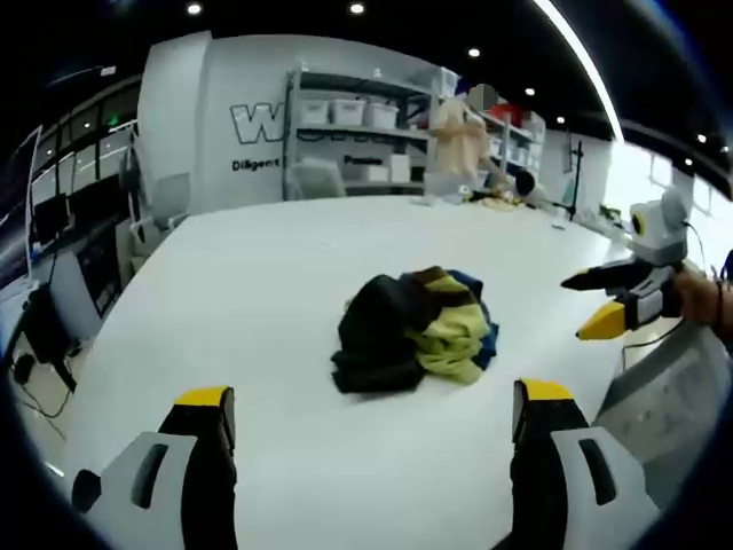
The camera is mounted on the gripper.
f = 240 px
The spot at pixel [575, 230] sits 1.086 meters from the camera.
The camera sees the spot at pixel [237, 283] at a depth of 0.378 meters.
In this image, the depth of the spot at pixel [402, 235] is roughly 0.650 meters.
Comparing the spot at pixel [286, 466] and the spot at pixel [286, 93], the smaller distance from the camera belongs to the spot at pixel [286, 466].
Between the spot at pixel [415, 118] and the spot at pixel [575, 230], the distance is 2.568 meters.
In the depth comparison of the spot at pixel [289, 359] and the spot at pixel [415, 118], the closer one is the spot at pixel [289, 359].
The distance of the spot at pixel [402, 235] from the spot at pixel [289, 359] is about 0.483 meters.
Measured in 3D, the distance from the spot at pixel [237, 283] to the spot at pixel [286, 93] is 2.634 meters.
